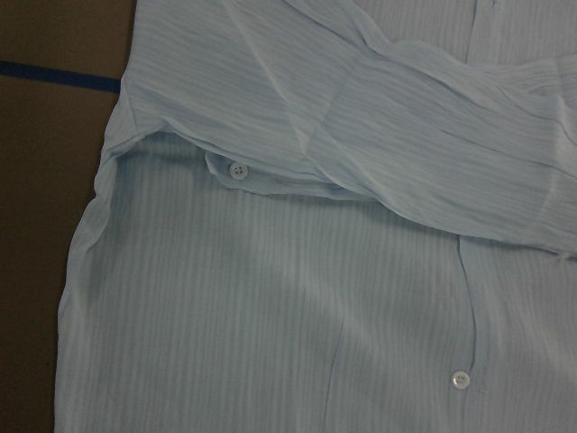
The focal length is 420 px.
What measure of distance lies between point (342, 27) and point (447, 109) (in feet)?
0.33

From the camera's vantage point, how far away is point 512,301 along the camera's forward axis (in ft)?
0.99

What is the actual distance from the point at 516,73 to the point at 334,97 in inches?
6.01

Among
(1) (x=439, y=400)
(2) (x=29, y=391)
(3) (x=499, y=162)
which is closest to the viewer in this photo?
(2) (x=29, y=391)

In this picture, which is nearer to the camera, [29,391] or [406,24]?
[29,391]

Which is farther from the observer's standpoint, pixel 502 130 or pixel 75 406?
pixel 502 130

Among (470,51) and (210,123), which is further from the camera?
(470,51)

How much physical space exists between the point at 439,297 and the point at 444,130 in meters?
0.12

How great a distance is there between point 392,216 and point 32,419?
0.856 ft

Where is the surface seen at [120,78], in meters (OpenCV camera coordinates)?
(-0.113, -0.094, 0.282)

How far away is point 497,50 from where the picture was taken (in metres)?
0.33

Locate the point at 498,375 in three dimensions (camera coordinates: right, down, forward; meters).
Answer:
(0.146, 0.110, 0.292)

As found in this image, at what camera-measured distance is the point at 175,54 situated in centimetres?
28.6

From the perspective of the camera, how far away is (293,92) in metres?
0.30

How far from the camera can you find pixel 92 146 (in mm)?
273

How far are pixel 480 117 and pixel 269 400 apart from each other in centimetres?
25.3

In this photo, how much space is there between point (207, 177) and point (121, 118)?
0.07 m

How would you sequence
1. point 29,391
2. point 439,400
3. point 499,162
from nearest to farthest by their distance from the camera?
point 29,391, point 439,400, point 499,162

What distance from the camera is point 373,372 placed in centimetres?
28.0

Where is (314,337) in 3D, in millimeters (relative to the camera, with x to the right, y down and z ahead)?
(17, 78, 277)

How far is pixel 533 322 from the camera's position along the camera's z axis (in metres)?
0.30

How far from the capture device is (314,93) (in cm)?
29.9

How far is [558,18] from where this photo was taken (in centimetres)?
34.6
